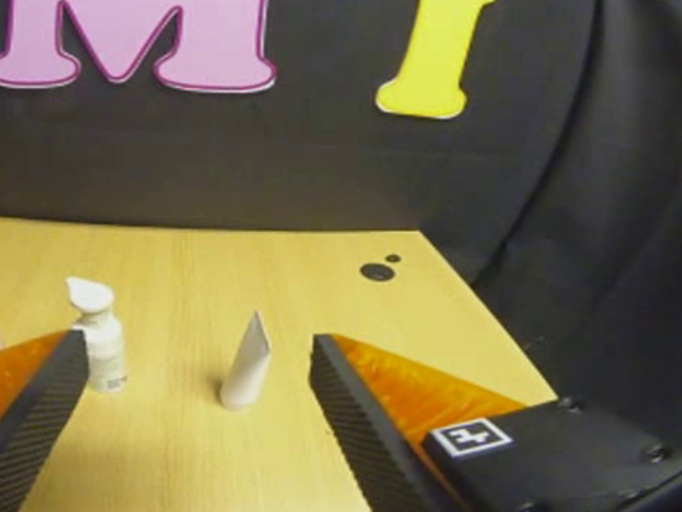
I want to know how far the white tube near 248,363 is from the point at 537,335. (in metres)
Around 0.814 m, point to point.

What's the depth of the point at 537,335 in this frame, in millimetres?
That's 949 mm.

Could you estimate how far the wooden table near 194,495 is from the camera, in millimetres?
I'd say 327 mm.

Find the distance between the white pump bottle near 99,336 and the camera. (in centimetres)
It's about 30.9 cm away.

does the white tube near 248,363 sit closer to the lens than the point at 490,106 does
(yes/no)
yes

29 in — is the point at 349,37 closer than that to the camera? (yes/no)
yes

